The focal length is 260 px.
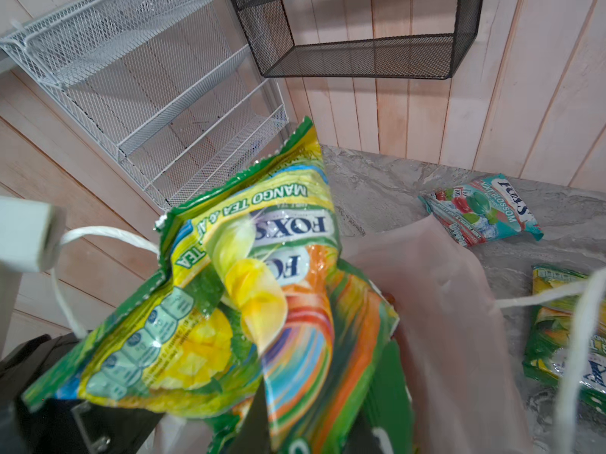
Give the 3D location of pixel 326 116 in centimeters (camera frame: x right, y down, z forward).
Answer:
(6.0, -26.8, 65.1)

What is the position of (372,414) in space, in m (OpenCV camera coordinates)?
(0.018, 0.045, 0.065)

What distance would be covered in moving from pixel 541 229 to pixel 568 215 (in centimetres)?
4.8

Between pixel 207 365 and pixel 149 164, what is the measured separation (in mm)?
510

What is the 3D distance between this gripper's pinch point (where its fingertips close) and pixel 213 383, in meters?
0.04

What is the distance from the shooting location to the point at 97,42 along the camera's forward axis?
36.5 cm

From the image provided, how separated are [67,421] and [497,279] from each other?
49.6 cm

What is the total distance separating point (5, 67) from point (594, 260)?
33.23 inches

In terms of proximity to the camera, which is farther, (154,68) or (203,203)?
(154,68)

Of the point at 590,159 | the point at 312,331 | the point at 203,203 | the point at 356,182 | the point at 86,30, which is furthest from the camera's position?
the point at 356,182

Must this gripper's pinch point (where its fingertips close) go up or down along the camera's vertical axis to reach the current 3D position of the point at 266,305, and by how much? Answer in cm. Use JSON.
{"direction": "up", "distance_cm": 3.0}

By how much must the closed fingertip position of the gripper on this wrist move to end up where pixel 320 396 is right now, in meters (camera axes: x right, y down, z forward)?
(0.005, -0.012, -0.036)

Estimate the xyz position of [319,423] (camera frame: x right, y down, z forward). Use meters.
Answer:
(0.004, 0.041, 0.057)

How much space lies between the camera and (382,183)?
57.7 centimetres

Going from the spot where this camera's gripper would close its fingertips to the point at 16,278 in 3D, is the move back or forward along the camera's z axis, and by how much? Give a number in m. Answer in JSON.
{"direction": "forward", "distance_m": 0.029}

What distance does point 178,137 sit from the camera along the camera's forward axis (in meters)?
0.53

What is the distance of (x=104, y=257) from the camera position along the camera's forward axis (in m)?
0.51

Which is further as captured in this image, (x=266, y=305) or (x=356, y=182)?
(x=356, y=182)

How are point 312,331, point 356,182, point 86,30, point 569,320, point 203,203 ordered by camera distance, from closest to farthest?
point 312,331
point 203,203
point 569,320
point 86,30
point 356,182

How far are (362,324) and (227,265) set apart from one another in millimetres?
44

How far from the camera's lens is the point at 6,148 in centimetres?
36.8

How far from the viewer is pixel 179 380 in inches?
4.00

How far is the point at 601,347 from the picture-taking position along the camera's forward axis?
0.29 m

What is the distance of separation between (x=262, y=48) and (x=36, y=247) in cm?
47.0

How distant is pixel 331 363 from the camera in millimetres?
65

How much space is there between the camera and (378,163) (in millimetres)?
616

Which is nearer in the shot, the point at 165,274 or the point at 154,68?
the point at 165,274
